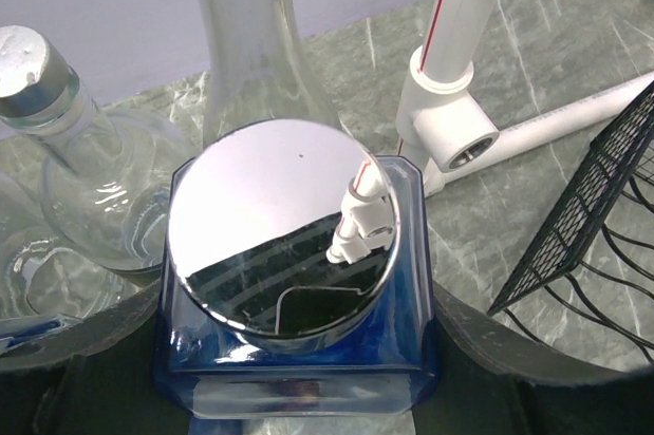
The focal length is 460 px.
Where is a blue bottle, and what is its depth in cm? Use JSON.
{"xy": [295, 335], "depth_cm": 8.6}
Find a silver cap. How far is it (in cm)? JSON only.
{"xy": [15, 69], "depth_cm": 16.1}
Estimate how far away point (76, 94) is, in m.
0.181
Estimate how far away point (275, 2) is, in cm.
15.2
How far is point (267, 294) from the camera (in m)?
0.088
